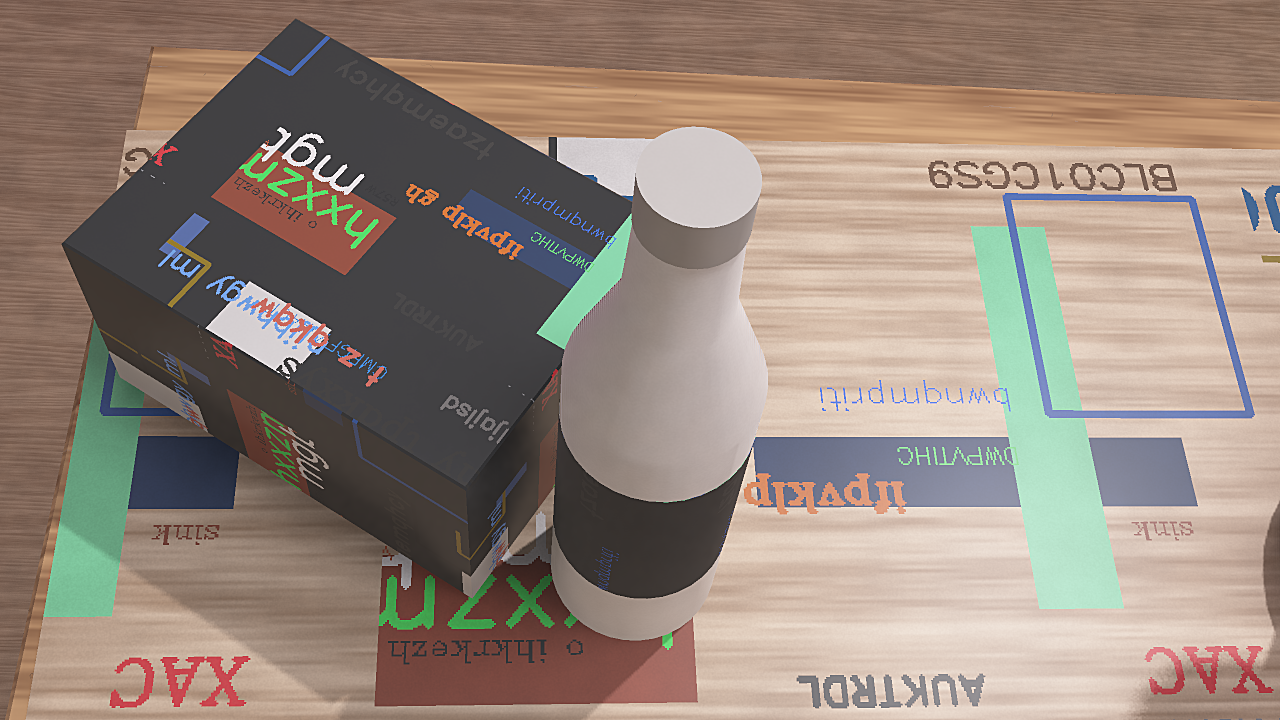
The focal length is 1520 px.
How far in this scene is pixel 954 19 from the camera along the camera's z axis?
181.4cm

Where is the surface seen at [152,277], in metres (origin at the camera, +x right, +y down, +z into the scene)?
(-0.160, -0.027, 0.500)

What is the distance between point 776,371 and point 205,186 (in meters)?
0.228

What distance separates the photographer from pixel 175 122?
0.646 meters

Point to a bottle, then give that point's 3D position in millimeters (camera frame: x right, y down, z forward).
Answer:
[661,397], at (6, 10, 409)

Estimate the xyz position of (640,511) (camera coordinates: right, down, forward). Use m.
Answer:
(0.000, 0.045, 0.451)

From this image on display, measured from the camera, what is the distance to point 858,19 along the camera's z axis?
1.803 metres

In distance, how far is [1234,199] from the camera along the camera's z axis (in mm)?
666

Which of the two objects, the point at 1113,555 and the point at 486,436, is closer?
the point at 486,436

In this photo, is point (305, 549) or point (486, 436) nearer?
point (486, 436)

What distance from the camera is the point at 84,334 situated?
4.957 ft

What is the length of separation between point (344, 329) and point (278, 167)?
71 millimetres

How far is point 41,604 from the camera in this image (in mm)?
535

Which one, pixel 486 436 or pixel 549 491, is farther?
pixel 549 491

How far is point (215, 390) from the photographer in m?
0.530

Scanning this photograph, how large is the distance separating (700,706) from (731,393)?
16.1 centimetres

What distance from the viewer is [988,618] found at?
55.7 cm

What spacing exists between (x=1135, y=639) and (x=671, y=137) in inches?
11.88
